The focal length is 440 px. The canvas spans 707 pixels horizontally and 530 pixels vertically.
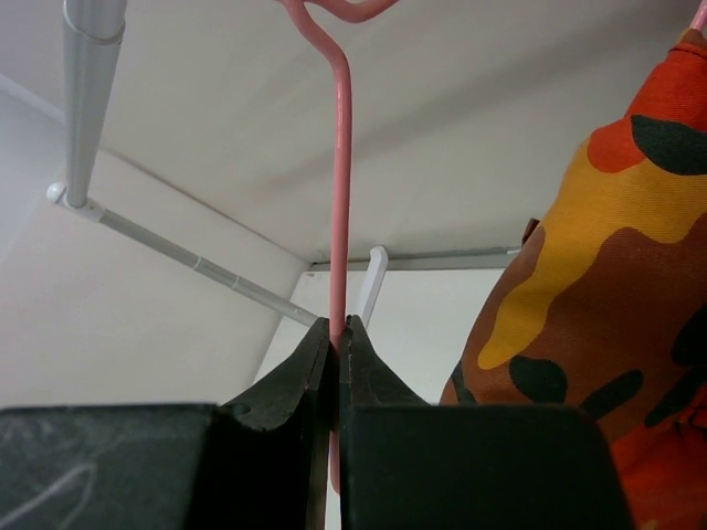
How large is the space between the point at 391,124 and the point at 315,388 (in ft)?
1.43

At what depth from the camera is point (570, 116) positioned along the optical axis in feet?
1.22

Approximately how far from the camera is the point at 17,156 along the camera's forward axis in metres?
0.82

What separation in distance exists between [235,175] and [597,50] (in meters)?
0.61

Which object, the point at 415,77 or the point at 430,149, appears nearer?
the point at 415,77

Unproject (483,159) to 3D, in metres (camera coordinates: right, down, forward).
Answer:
(0.138, -0.118, 0.472)

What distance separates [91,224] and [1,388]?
1.119 feet

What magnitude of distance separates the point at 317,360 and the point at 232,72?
0.49m

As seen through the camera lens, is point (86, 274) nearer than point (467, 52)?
No

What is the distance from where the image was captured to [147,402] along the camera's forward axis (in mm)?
930

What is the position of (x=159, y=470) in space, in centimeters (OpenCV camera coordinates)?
(-1.4, 1.4, 3.1)

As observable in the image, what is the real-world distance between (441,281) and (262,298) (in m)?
0.28

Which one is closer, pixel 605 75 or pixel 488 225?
pixel 605 75

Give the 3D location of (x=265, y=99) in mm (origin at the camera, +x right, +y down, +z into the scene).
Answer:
(-110, -206, 532)

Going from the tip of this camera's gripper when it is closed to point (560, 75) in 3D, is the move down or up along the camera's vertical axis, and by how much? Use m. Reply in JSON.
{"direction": "up", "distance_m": 0.170}

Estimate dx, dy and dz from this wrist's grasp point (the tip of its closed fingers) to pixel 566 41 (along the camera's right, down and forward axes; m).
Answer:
(0.157, -0.183, 0.162)

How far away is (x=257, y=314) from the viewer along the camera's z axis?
3.494ft

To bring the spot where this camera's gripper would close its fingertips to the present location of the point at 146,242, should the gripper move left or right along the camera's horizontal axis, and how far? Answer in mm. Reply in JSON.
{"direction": "left", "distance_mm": 276}

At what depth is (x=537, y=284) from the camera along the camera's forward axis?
6.94 inches

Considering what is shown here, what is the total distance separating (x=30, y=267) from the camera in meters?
0.82

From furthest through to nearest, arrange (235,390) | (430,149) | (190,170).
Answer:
(235,390)
(190,170)
(430,149)

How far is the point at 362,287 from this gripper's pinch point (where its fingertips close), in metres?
0.67

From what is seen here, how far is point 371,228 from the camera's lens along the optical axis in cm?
76.1

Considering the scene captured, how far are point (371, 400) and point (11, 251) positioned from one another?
976mm

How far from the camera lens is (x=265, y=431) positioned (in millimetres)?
42

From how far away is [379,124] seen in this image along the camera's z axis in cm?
48.6

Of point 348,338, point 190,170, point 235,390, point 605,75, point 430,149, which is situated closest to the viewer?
point 348,338
